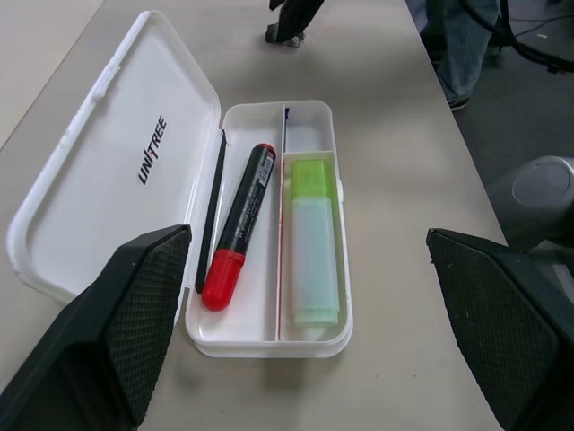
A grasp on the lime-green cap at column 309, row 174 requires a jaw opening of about 2.5 centimetres.
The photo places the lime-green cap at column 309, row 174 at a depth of 23.3 centimetres.
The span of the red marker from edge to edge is 1.6 centimetres.
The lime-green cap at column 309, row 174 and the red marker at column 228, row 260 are 7.9 centimetres apart.
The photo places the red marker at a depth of 20.0 centimetres.
